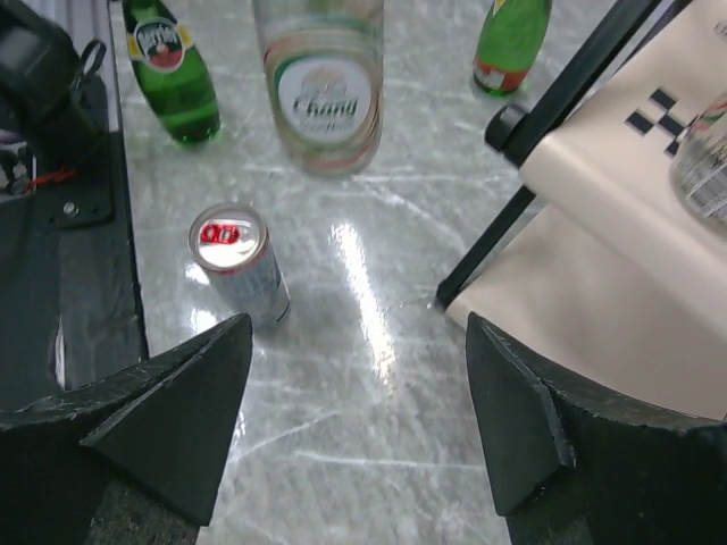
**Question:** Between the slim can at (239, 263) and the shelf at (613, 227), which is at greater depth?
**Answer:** The slim can.

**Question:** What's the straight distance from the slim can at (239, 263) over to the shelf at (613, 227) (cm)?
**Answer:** Approximately 22 centimeters.

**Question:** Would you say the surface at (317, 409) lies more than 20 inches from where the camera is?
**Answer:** No.

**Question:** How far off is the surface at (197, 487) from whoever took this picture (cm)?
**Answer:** Approximately 10 centimeters.

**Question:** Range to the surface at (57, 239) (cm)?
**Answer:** Approximately 43 centimeters.

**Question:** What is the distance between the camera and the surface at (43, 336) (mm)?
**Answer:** Approximately 388 millimeters.

